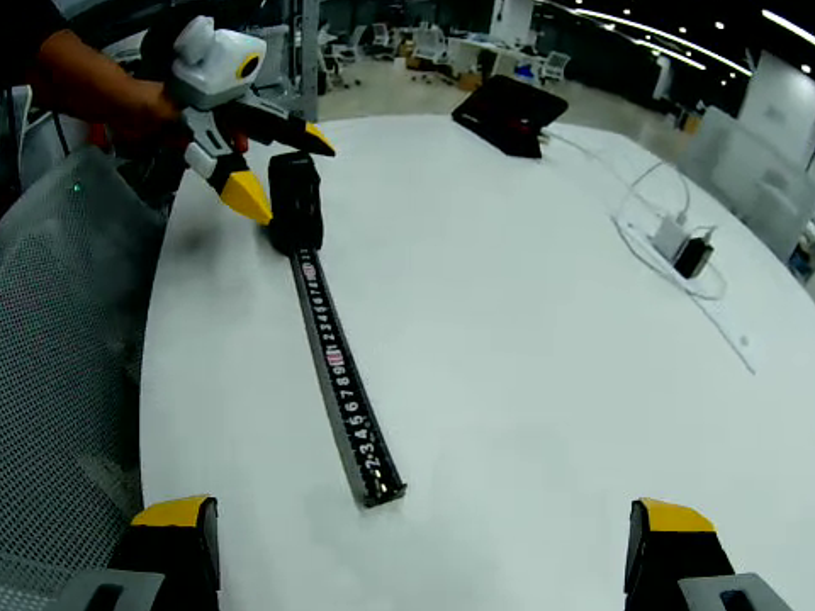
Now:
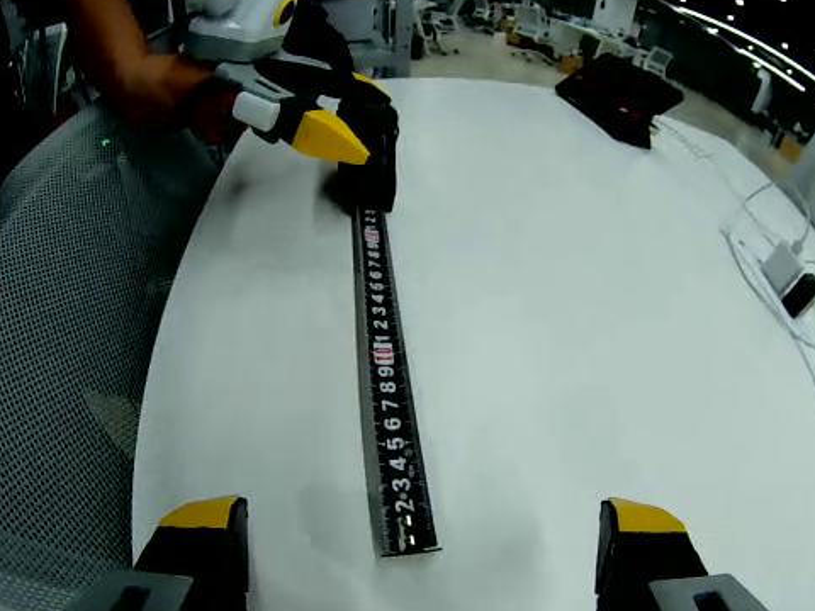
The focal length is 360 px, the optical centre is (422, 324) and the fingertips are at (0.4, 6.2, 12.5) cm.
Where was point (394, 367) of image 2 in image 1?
[345, 366]
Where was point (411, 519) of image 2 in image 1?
[379, 472]
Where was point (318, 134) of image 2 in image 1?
[238, 196]
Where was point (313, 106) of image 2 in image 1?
[241, 165]
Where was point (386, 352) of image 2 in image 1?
[336, 356]
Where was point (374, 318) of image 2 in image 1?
[323, 333]
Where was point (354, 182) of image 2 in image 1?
[287, 225]
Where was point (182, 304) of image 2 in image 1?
[158, 344]
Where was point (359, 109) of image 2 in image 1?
[284, 166]
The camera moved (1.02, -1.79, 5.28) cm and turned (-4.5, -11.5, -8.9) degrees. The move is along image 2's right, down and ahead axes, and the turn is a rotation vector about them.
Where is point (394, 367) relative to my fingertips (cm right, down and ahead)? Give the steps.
Same point in image 1: (345, 366)
Lens distortion: small
With the camera's turn undone = (345, 366) rotated by (4.5, 11.5, 8.9) degrees = (415, 330)
Shift in y = 330 − 367 = -37 px
Pixels from centre = 330 − 324 = 6 px
Depth = (focal length × move down − pixels from centre × move ahead) ÷ shift = (360 × (-1.79) − 6 × 5.28) ÷ (-37) = (-644.4 − 31.68) ÷ (-37) = -676.08 ÷ (-37) = 18.3 cm
Right of the camera = (x − centre x) × depth ÷ focal length = (394 − 422) × 18.3 ÷ 360 = -1.4 cm
Down from the camera = (y − centre y) × depth ÷ focal length = (367 − 324) × 18.3 ÷ 360 = 2.2 cm
Offset = (right, down, depth) − fingertips = (-1.4, 2.2, 18.3) − (0.4, 6.2, 12.5) = (-1.8, -4.0, 5.8) cm
Would closing now pinch that exact spot? no
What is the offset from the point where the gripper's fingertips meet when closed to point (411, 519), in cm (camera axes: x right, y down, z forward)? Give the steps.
Same point in image 1: (379, 472)
Lens distortion: too large to triangulate
Estimated depth ≈ 13.9 cm
Right of the camera ≈ -0.5 cm
Down from the camera ≈ 8.4 cm
Offset = (right, down, depth) − fingertips = (-0.5, 8.4, 13.9) − (0.4, 6.2, 12.5) = (-0.9, 2.2, 1.4) cm
Would closing now pinch that exact spot? no
